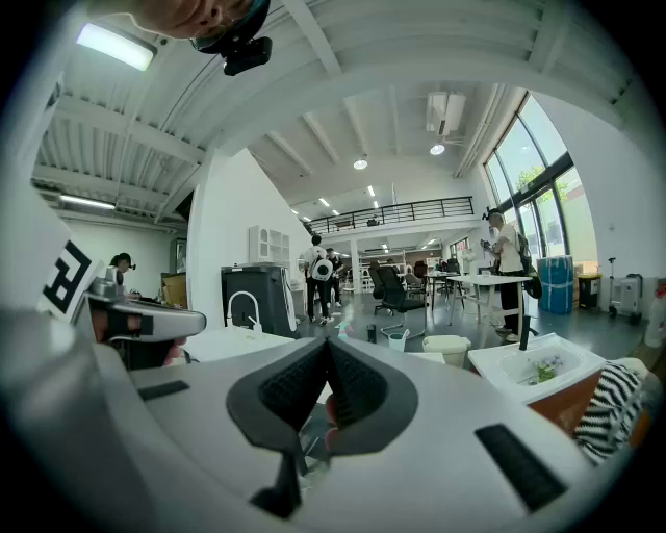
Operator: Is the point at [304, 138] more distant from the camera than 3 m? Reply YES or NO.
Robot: YES
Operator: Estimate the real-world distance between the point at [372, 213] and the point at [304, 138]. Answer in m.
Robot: 4.12
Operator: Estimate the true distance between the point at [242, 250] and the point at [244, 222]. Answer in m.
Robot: 0.53
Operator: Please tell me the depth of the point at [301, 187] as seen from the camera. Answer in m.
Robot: 7.24
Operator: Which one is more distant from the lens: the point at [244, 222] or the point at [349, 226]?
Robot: point at [349, 226]
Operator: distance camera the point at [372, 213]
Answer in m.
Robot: 6.54
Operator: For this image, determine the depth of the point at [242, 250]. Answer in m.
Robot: 2.58
